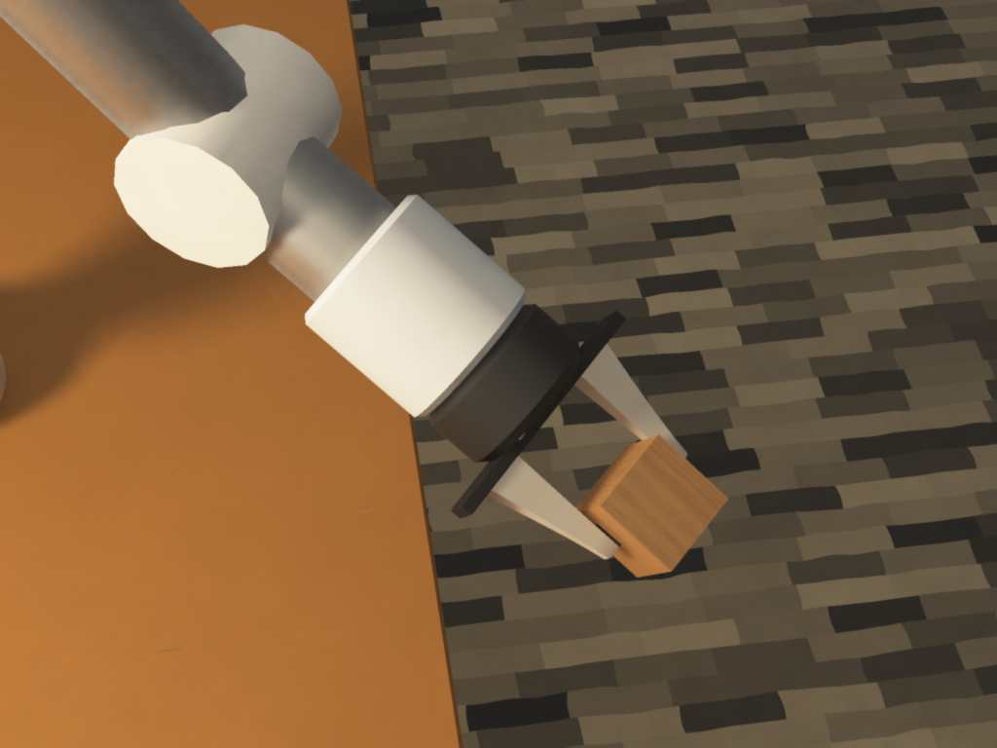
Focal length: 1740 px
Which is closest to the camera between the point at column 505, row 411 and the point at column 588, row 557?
point at column 505, row 411
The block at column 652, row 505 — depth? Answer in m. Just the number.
0.74
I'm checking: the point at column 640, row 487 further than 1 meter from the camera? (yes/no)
no
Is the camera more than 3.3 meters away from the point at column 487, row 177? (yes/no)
no
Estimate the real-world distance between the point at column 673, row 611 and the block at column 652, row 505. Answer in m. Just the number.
1.02
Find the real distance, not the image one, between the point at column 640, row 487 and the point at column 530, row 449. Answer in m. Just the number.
1.13
